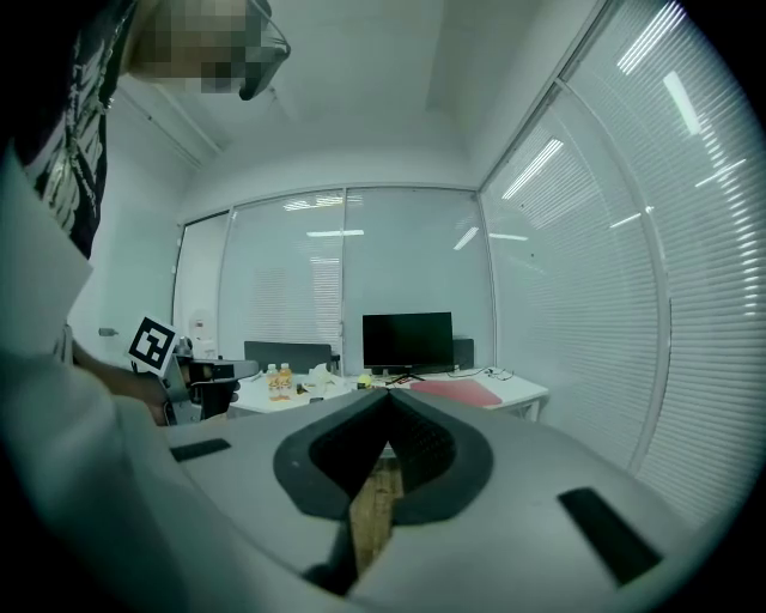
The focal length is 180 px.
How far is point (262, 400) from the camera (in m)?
0.818
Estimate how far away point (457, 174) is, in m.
1.532
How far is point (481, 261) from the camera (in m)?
1.445
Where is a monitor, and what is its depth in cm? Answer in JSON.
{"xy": [407, 339], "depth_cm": 120.3}
